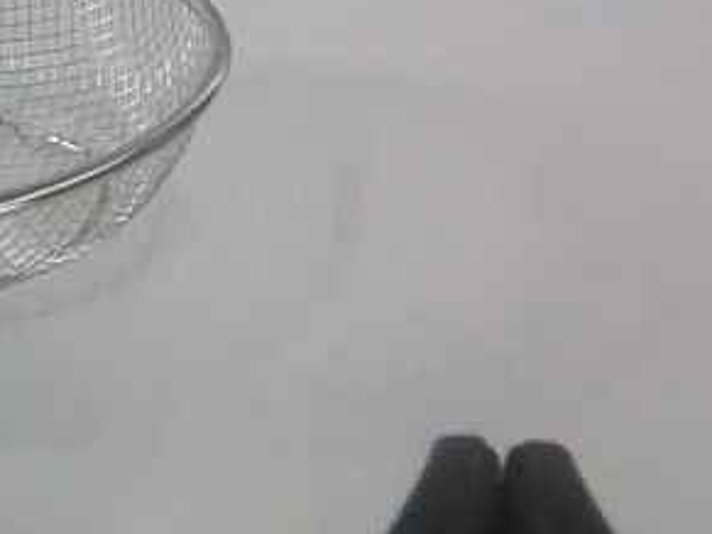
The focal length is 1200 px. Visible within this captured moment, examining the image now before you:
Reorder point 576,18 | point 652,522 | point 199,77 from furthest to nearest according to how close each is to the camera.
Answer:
point 576,18, point 199,77, point 652,522

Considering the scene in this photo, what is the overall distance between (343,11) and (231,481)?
306 mm

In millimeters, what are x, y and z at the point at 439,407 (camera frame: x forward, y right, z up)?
(357, 25, -41)

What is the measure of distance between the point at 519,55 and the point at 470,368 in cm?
21.5

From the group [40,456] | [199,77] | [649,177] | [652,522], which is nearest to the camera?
[652,522]

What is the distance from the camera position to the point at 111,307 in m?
0.405

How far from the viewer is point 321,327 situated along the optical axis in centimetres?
39.0

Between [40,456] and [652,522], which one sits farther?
[40,456]

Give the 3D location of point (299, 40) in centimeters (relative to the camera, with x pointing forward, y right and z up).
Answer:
(55.9, -2.6, 10.4)

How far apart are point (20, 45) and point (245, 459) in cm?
22.5

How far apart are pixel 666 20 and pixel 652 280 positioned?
0.208 meters

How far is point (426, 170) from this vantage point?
1.523 feet

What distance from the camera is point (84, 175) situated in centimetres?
34.7

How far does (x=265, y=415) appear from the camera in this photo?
1.182ft

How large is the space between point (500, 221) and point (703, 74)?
0.148 metres

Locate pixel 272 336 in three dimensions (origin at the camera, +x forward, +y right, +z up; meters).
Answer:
(0.388, -0.026, -0.022)

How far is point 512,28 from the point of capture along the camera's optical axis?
22.13 inches

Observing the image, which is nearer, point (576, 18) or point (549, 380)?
point (549, 380)

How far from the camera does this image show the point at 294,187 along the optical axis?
18.00 inches

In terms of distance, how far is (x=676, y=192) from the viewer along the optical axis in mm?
443

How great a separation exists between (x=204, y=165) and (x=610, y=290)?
0.553 feet

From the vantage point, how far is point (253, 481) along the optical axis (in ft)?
1.113

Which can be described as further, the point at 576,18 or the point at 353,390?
the point at 576,18
